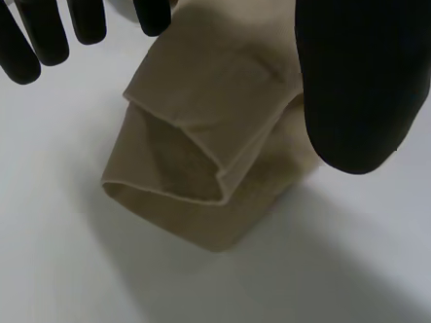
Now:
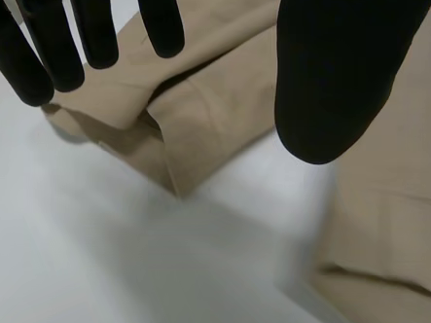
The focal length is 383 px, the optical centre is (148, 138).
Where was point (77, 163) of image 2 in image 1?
[102, 83]
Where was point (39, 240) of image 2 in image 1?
[50, 152]
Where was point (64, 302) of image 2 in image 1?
[61, 212]
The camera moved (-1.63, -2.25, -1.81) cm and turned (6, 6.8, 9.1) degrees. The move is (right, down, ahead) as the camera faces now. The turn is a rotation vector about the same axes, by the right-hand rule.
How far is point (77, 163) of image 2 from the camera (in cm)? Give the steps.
Same point in image 1: (102, 83)
Lens distortion: small
Without the rotation = (102, 83) rotated by (-6, -6.8, -9.1) degrees = (51, 134)
Parallax in y = 134 − 163 = -29 px
Pixels from centre = 134 − 138 = -4 px
Depth = (focal length × move down − pixels from centre × move ahead) / parallax = (383 × (-2.25) − (-4) × (-1.81)) / (-29) = (-861.75 − 7.24) / (-29) = -868.99 / (-29) = 30.0 cm
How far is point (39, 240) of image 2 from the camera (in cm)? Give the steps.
Same point in image 1: (50, 152)
Lens distortion: small
Without the rotation = (50, 152) rotated by (-6, -6.8, -9.1) degrees = (5, 214)
Parallax in x = 5 − 39 = -34 px
Pixels from centre = 5 − 148 = -143 px
Depth = (focal length × move right − pixels from centre × move ahead) / parallax = (383 × (-1.63) − (-143) × (-1.81)) / (-34) = (-624.29 − 258.83) / (-34) = -883.12 / (-34) = 26.0 cm
